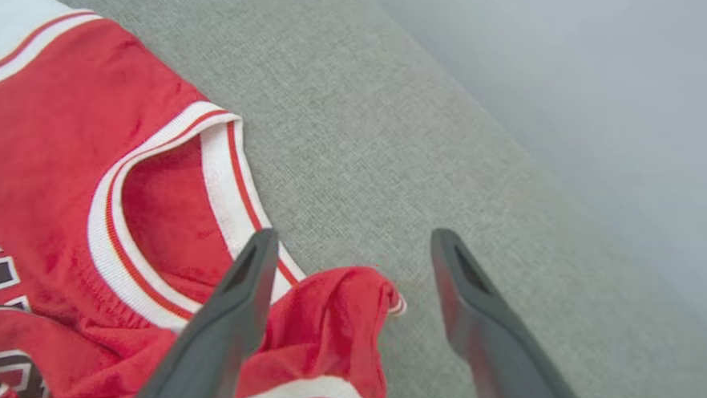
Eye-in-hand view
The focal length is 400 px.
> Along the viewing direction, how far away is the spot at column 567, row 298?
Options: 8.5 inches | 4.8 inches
8.5 inches
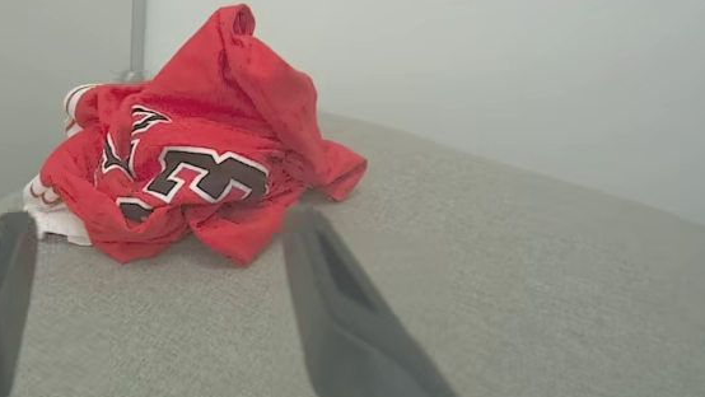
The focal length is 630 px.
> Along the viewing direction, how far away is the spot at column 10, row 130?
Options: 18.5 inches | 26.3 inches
26.3 inches
